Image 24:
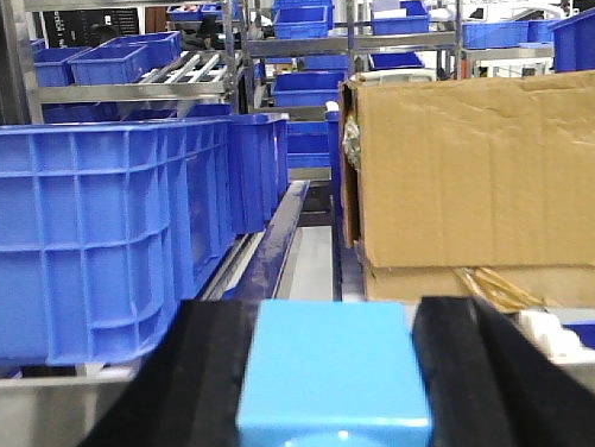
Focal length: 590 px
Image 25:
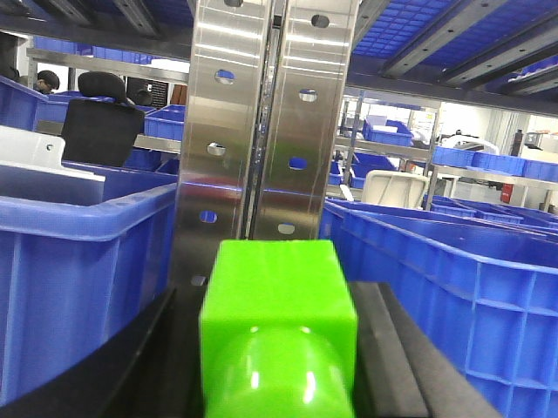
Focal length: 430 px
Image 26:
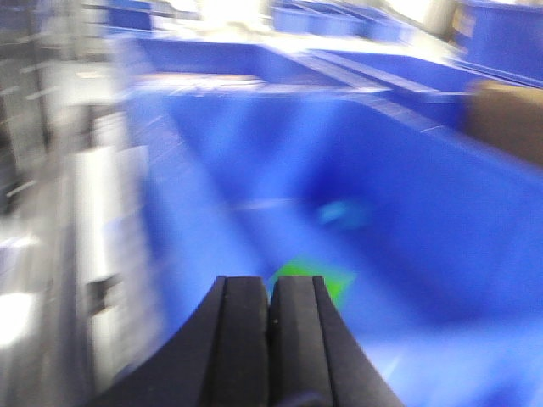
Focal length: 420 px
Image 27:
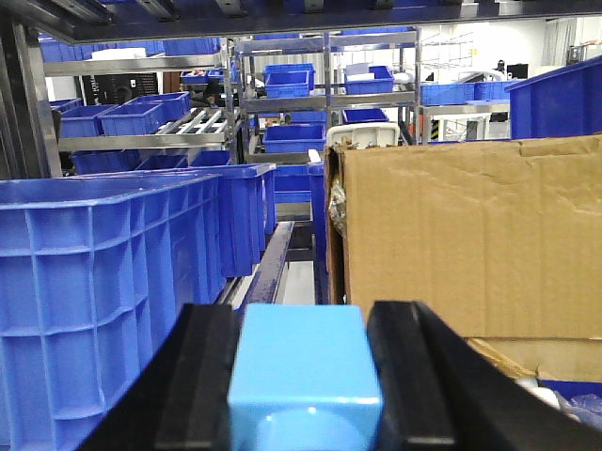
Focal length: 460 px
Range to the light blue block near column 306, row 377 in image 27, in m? 0.088 m
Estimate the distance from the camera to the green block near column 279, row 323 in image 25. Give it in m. 0.083 m
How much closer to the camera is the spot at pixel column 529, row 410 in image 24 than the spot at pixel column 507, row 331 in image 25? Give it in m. 0.190 m
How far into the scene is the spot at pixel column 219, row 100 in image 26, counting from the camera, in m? 0.506 m
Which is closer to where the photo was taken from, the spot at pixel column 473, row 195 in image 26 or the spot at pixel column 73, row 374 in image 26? The spot at pixel column 73, row 374 in image 26
